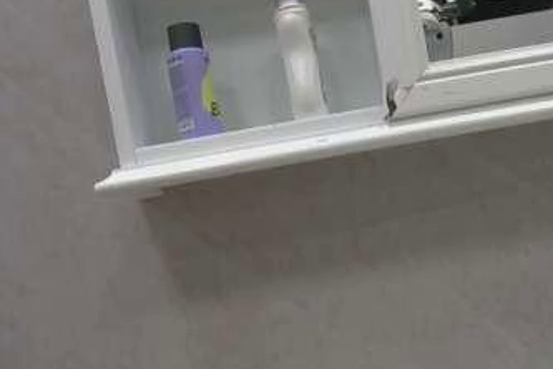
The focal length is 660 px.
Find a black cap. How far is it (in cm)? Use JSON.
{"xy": [185, 35], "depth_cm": 66.1}
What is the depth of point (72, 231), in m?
0.75
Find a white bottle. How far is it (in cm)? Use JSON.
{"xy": [293, 15], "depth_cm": 66.7}
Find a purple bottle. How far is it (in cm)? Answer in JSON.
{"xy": [196, 107], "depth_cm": 66.3}
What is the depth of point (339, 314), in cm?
76.6
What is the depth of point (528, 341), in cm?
77.6
